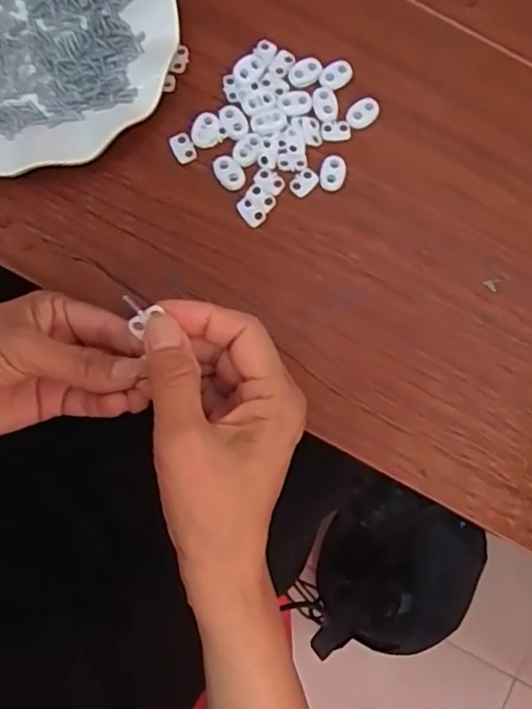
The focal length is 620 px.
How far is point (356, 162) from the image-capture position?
1.315 ft

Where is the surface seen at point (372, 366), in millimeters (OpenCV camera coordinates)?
(66, 8, 371)

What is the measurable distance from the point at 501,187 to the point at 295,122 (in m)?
0.139

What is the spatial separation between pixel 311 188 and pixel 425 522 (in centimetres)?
55.2

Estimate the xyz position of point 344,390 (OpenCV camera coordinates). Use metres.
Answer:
(0.050, 0.023, 0.370)

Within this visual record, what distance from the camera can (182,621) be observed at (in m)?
0.420

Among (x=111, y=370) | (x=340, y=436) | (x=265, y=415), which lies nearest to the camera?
(x=265, y=415)

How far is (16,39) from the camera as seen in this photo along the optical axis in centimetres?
41.4

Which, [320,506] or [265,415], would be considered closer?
[265,415]

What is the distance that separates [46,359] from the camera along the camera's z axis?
31.4 cm

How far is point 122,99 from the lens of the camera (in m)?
0.394

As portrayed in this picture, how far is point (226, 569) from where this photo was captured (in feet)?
0.900

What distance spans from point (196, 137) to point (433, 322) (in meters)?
0.187

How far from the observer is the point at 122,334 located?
0.339 meters

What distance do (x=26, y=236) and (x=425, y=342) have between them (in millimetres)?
249

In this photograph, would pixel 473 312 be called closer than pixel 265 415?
No

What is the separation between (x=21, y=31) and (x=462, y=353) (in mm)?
339

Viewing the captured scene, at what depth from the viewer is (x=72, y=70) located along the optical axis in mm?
407

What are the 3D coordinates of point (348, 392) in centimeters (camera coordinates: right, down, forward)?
(5.2, 2.4, 36.9)

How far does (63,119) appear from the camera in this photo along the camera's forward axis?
39.9 centimetres

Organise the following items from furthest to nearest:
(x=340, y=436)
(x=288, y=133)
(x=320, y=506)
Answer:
1. (x=320, y=506)
2. (x=288, y=133)
3. (x=340, y=436)

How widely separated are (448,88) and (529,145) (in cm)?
6.4

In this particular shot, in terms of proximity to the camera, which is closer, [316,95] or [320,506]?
[316,95]
